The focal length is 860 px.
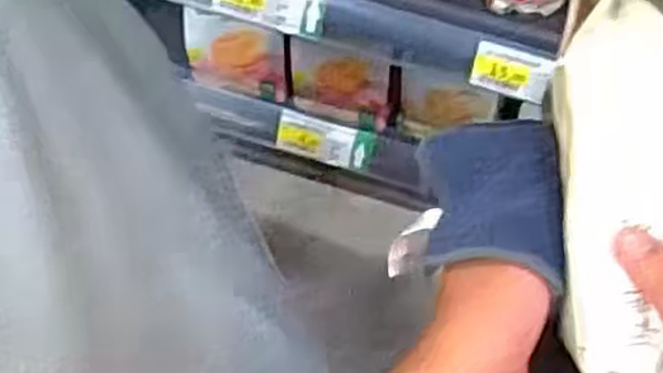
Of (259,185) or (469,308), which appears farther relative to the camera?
(259,185)

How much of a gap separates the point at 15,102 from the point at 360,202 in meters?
0.555

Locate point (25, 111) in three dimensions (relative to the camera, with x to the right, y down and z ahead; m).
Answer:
(-0.125, -0.031, 0.365)

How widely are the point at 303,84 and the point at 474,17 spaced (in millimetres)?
213

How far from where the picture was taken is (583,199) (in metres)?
0.373

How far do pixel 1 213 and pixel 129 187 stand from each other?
0.169ft

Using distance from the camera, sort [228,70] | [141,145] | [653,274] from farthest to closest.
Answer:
[228,70], [141,145], [653,274]

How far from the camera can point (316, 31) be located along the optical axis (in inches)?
27.53

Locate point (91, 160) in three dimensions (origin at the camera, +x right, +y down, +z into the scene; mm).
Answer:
(-101, -11, 376)

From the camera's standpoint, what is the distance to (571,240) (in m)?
0.379

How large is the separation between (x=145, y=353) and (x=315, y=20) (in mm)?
384

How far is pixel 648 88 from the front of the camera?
0.368m

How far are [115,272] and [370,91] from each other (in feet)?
1.530

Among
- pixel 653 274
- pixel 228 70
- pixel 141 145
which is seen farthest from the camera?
pixel 228 70

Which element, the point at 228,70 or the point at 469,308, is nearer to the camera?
the point at 469,308

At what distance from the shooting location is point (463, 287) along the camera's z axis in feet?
1.274

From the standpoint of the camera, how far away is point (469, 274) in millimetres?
388

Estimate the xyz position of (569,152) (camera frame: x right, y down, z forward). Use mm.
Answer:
(106, -15, 375)

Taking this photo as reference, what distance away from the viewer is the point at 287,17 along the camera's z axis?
696 mm

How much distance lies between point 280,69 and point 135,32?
1.393 ft

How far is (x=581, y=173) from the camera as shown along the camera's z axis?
0.372 m

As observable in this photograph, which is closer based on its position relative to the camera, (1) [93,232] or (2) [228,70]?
(1) [93,232]

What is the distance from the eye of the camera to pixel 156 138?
39.6cm
